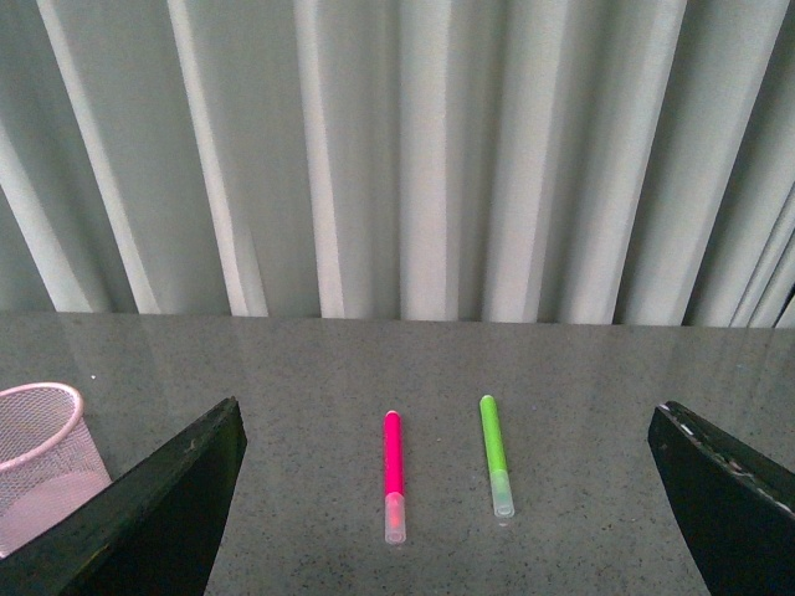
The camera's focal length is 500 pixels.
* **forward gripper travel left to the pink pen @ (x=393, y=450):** 0.24 metres
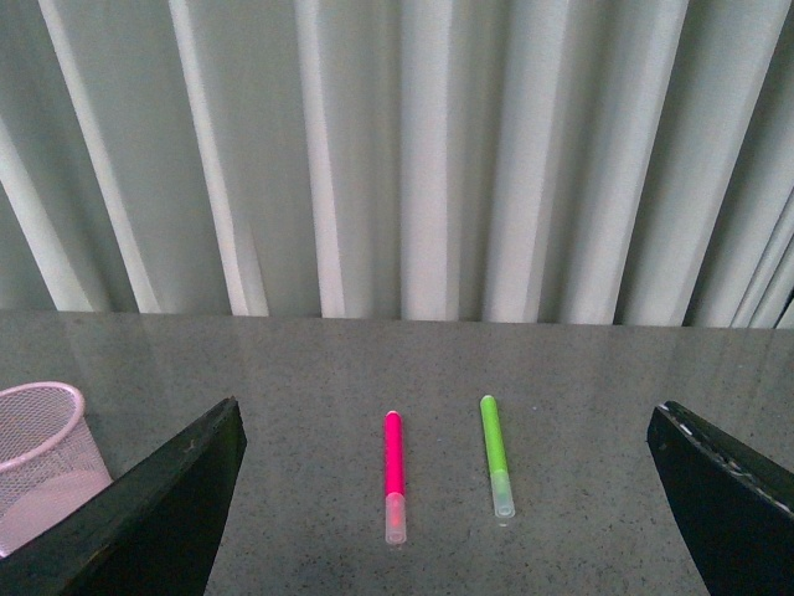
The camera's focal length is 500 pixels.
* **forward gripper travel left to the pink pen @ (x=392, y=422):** 0.27 metres
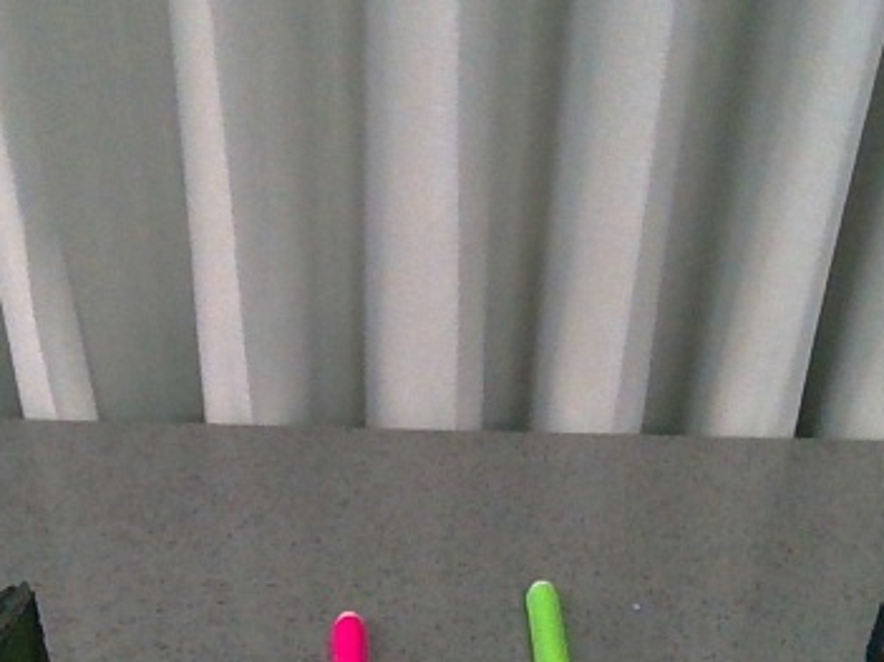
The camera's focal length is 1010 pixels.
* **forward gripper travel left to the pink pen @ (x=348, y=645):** 0.27 metres
